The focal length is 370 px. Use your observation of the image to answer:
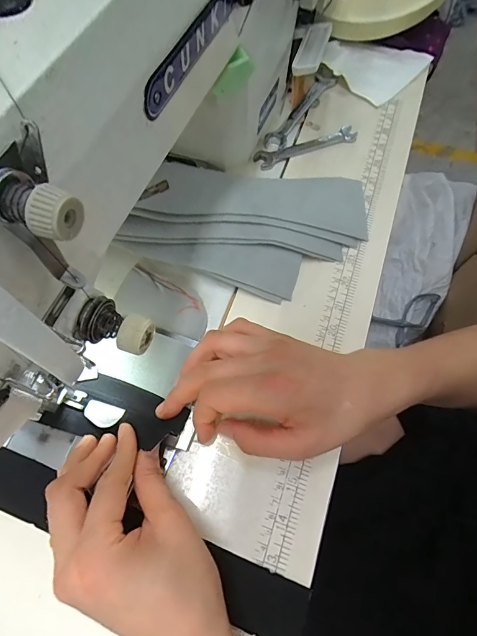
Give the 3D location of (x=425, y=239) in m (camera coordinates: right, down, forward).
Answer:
(0.515, -0.217, 1.013)

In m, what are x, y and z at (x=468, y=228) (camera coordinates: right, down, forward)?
(0.683, -0.264, 1.089)

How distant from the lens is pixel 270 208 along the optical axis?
1.085ft

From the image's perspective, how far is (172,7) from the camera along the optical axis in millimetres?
166

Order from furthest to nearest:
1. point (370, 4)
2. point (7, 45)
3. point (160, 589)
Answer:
point (370, 4) → point (160, 589) → point (7, 45)

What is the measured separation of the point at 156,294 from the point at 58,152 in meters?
0.19

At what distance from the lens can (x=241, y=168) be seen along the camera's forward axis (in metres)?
0.38

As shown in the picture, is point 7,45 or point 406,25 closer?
point 7,45

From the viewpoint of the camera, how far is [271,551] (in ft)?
0.83

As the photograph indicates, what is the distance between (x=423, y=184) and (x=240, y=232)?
940 mm

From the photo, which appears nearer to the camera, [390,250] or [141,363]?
[141,363]

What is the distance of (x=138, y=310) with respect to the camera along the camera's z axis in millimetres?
313

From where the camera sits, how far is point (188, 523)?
8.80 inches

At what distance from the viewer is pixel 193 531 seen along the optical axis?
222 millimetres

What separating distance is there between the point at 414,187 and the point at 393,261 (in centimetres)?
22.3

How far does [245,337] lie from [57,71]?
0.620 feet

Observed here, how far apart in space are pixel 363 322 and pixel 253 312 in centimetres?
9.6

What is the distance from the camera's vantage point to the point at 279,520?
0.26m

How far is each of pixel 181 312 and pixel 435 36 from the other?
491 millimetres

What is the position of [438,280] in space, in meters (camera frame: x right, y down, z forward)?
(0.542, -0.102, 0.993)

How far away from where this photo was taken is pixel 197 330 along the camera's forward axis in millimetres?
310

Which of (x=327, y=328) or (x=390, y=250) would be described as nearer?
(x=327, y=328)

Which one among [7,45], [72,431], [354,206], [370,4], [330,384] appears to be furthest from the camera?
[370,4]
